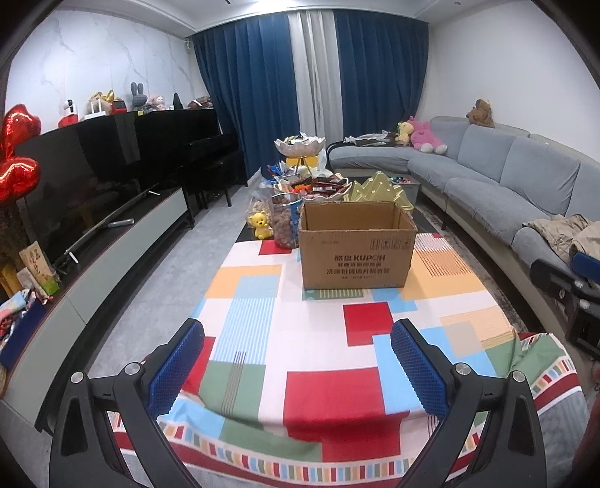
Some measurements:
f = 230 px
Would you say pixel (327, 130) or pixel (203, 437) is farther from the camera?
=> pixel (327, 130)
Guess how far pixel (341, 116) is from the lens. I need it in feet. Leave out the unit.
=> 8.2
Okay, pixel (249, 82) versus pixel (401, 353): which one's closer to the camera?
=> pixel (401, 353)
